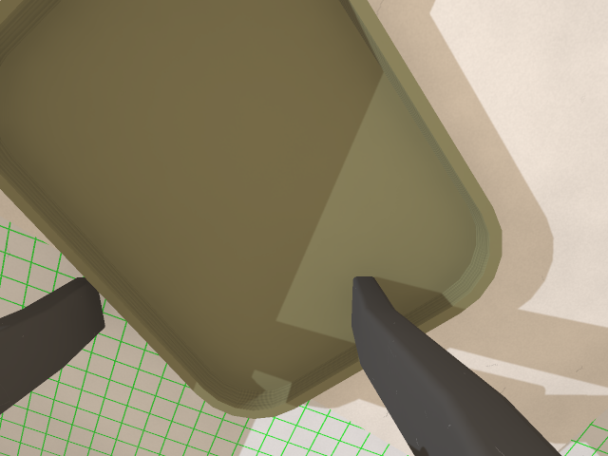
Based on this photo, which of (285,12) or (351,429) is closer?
(285,12)

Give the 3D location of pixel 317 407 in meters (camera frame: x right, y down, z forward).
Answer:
(0.006, 0.074, 0.142)

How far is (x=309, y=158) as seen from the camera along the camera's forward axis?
110 mm

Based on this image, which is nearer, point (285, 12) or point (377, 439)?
point (285, 12)

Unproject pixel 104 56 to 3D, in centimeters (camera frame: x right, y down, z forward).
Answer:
(-6.0, -5.2, 10.4)

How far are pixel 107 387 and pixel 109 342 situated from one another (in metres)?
0.022

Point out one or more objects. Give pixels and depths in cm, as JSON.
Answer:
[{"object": "tray", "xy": [239, 180], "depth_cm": 11.3}]

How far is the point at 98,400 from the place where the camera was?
145mm

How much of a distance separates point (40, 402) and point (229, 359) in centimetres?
8.8

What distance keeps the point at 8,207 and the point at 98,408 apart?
8.9 cm

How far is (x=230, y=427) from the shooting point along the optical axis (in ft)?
0.481

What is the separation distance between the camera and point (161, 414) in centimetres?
14.6

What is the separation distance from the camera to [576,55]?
0.102 metres

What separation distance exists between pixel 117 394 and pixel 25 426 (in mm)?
47

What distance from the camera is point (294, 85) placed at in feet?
0.342

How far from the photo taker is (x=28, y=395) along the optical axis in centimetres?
14.6

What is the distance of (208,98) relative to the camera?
10.6 cm
